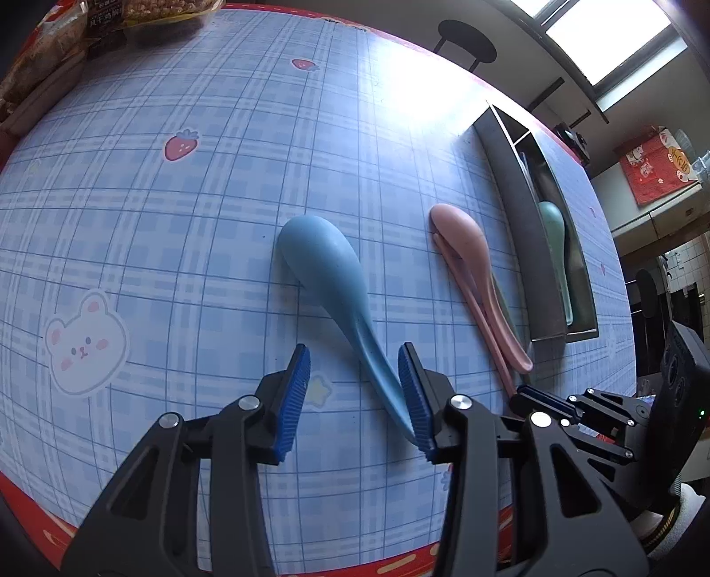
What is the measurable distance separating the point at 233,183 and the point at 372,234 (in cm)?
9.4

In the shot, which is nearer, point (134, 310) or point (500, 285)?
point (134, 310)

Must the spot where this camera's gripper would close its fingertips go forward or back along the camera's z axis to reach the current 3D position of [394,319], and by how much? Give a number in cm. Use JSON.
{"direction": "forward", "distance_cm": 3.1}

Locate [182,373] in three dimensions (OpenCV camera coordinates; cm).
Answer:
(-8.5, 4.3, 11.0)

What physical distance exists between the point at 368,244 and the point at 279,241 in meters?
0.06

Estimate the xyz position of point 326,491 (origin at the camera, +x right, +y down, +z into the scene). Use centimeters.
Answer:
(-1.5, 11.1, 11.7)

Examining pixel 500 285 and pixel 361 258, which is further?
pixel 500 285

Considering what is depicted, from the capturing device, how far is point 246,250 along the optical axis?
0.14 metres

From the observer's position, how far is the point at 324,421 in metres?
0.13

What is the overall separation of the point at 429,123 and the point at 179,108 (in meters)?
0.24

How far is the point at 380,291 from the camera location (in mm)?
163

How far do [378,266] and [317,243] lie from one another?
47mm

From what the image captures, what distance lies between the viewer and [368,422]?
137 millimetres

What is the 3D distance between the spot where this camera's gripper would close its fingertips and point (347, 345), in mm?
16

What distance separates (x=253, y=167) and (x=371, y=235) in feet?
0.29

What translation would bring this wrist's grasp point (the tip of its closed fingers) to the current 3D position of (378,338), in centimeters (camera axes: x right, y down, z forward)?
(1.4, -0.4, 2.3)

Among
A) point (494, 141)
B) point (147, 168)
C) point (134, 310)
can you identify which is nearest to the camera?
point (134, 310)

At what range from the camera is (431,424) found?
2.72 inches

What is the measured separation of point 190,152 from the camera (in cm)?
14.2

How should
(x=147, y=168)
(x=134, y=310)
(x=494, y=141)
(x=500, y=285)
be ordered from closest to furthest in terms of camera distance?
(x=134, y=310) < (x=147, y=168) < (x=500, y=285) < (x=494, y=141)

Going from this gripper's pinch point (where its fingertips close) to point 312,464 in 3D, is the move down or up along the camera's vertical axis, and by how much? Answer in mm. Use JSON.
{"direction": "down", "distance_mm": 58}

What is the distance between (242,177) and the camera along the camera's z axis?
0.498 feet

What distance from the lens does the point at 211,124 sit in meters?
0.15

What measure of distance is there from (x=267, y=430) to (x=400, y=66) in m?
0.40

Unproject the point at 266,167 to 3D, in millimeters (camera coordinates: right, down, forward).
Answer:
(-57, -76, 160)

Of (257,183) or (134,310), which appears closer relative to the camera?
(134,310)

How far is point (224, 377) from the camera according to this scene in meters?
0.12
